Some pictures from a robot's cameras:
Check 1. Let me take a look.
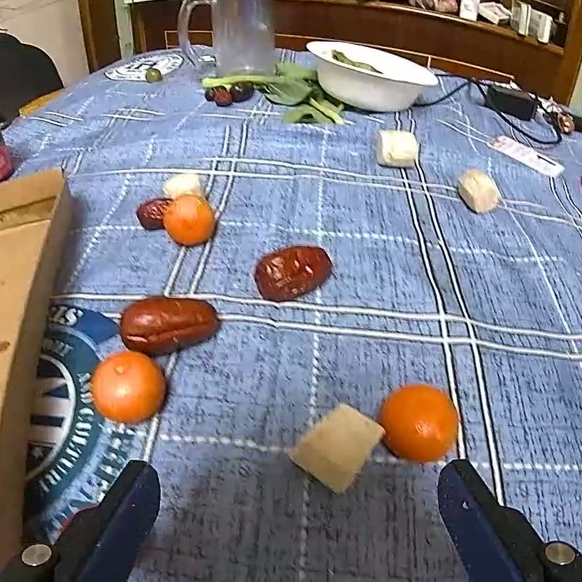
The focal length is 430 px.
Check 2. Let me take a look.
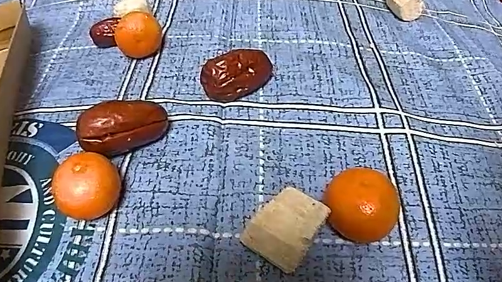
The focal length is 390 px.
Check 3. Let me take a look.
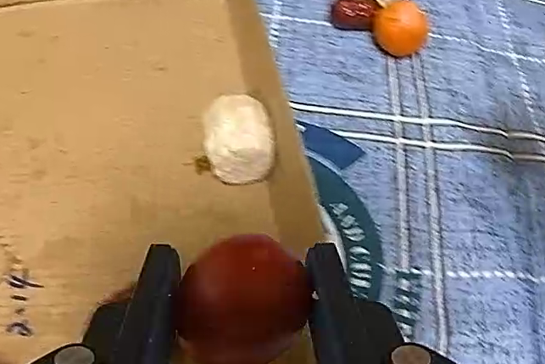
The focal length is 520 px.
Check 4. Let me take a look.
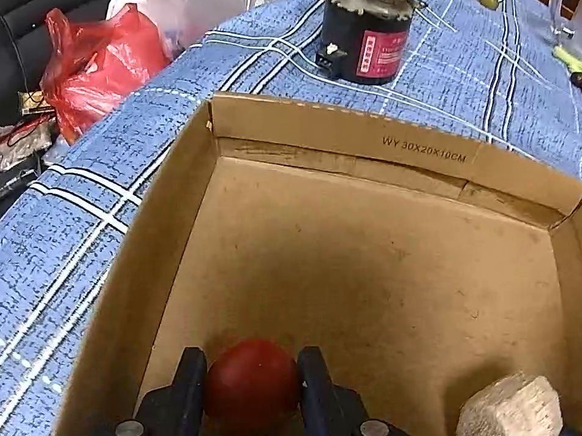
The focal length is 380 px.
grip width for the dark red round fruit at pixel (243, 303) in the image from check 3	27 mm
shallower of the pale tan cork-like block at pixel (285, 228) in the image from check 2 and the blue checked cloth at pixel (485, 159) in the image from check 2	The pale tan cork-like block
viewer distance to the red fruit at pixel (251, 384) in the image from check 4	103 mm
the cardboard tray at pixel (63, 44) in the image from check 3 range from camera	280 mm
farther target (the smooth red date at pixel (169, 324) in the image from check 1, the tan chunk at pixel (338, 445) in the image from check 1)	The smooth red date
